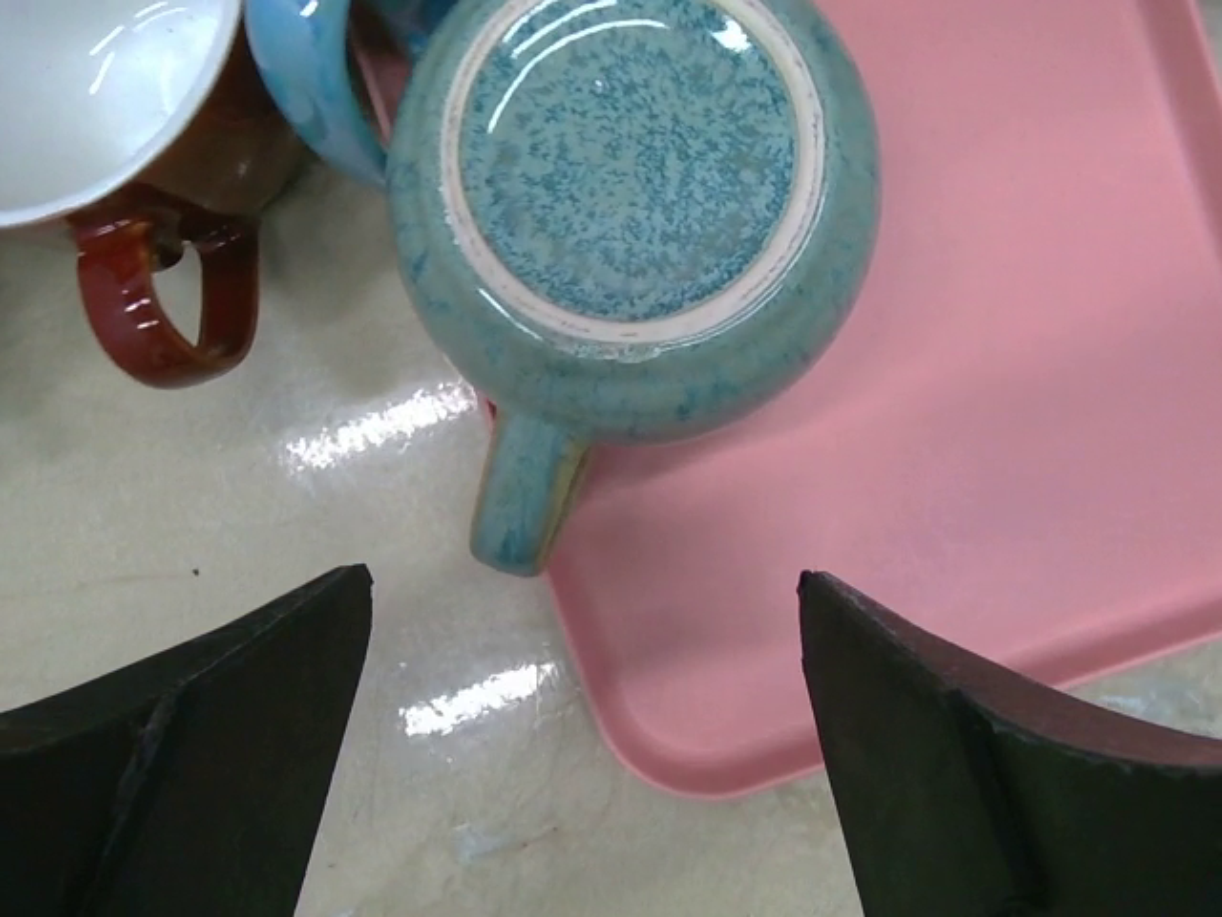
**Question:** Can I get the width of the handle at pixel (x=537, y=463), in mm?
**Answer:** 19

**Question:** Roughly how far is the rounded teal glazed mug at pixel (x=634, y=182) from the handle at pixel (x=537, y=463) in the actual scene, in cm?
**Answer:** 5.8

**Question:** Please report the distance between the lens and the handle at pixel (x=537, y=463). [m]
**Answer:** 0.154

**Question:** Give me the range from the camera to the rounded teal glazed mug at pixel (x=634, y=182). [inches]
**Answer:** 5.2

